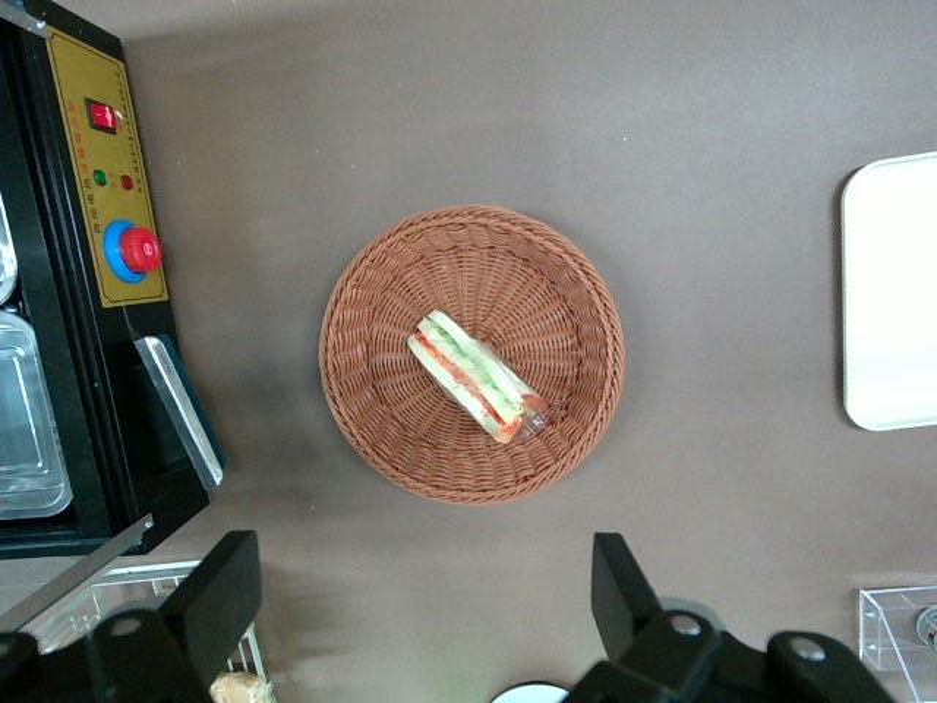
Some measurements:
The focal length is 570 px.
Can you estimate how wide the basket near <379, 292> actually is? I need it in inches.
approx. 11.5 in

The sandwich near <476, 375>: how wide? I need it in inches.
approx. 2.1 in

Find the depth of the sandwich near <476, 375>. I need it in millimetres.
approx. 504 mm

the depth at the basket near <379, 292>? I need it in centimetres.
approx. 57.3 cm

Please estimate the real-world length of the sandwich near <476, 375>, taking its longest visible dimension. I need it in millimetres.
approx. 163 mm

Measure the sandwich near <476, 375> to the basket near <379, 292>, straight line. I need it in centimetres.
approx. 14.4 cm

